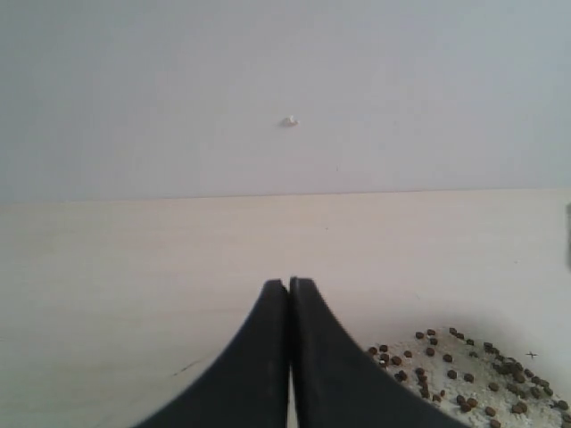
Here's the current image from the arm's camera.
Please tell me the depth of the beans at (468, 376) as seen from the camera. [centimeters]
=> About 37.7 cm
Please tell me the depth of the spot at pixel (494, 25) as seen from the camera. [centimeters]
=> About 65.7 cm
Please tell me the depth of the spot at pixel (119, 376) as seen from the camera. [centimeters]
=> About 36.8 cm
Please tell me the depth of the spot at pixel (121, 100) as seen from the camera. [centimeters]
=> About 60.6 cm
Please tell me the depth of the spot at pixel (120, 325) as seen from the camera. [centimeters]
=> About 42.5 cm
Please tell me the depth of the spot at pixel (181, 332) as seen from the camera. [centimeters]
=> About 41.9 cm
